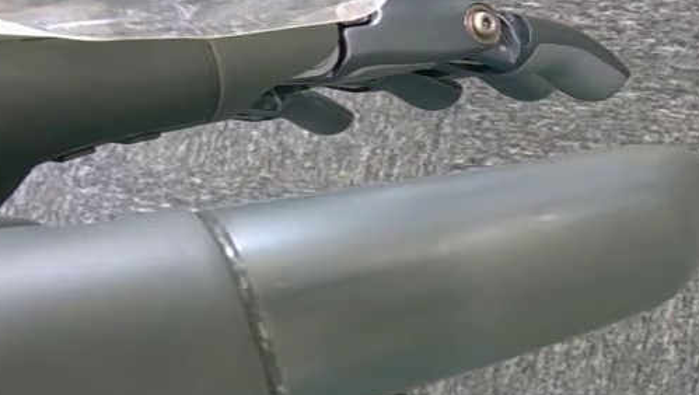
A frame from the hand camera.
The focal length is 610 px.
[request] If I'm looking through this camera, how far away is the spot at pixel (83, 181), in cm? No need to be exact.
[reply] 89
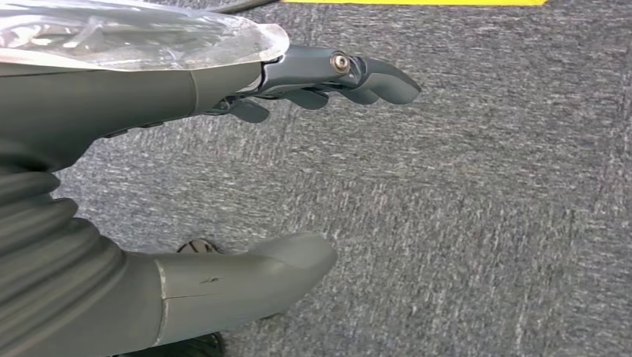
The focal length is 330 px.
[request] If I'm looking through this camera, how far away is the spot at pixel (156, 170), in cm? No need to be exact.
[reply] 74
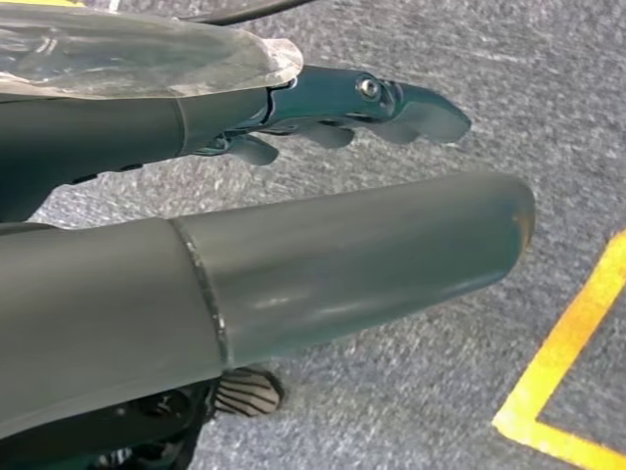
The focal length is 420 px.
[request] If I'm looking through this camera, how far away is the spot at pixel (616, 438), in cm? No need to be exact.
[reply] 62
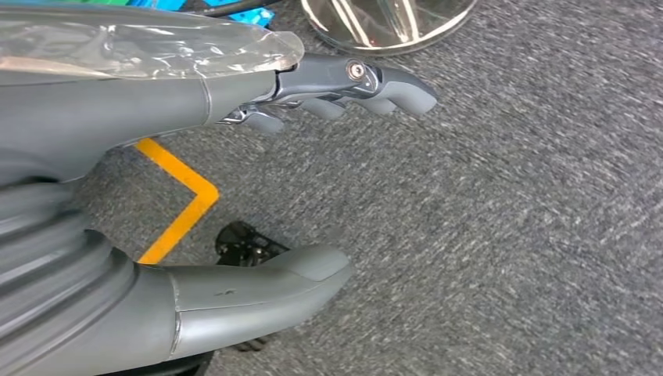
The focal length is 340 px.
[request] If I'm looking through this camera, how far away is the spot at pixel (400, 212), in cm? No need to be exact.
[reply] 67
